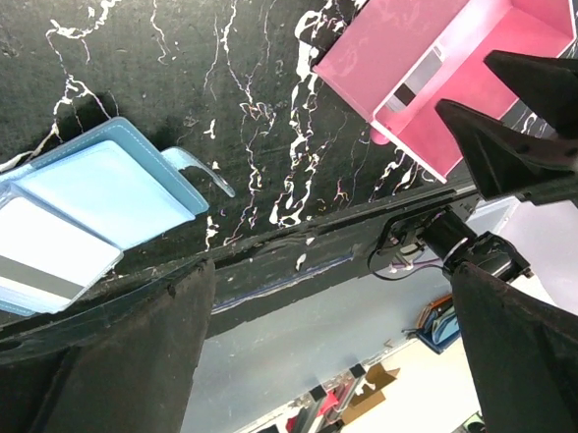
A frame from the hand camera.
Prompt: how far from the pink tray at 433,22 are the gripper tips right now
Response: The fingertips are 19.5 centimetres from the pink tray at 433,22.

